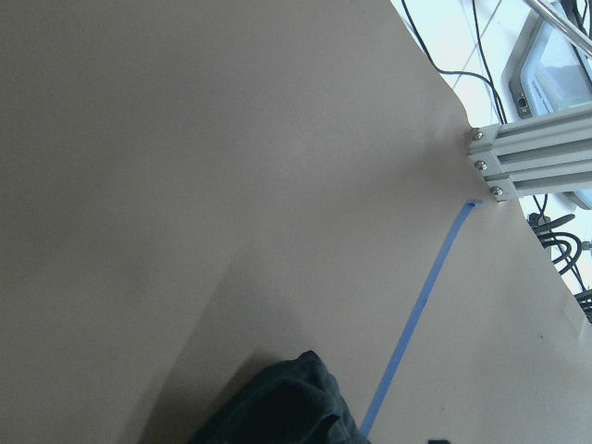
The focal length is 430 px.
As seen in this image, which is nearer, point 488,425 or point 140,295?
point 140,295

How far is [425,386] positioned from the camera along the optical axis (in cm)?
33.4

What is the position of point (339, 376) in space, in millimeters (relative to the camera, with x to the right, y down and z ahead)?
(28, 100, 283)

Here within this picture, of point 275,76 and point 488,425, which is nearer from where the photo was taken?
point 275,76

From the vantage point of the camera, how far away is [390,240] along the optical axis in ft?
1.050

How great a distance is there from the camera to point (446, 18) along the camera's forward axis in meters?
0.566

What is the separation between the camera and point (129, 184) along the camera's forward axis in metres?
0.211

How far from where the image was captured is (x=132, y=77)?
0.215 meters

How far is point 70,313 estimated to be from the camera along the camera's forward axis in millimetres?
193

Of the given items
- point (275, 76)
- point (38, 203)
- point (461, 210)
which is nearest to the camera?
point (38, 203)

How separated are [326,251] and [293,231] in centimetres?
2.9

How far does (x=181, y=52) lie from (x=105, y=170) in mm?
78

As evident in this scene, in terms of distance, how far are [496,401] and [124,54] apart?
15.90 inches

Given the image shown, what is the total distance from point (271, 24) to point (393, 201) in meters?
0.150

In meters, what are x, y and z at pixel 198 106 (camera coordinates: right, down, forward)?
(-0.054, -0.064, 0.235)

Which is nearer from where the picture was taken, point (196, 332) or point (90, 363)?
point (90, 363)

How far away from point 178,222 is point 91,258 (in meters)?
0.046

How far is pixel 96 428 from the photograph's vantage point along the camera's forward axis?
196 millimetres

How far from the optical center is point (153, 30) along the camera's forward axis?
0.731 ft

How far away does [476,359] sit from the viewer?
377 millimetres

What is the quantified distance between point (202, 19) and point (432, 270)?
24.7cm

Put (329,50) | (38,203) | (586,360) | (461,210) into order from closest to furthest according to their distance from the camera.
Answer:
(38,203), (329,50), (461,210), (586,360)

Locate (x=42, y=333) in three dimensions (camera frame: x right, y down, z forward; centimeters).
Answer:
(-11.0, 4.7, 18.5)
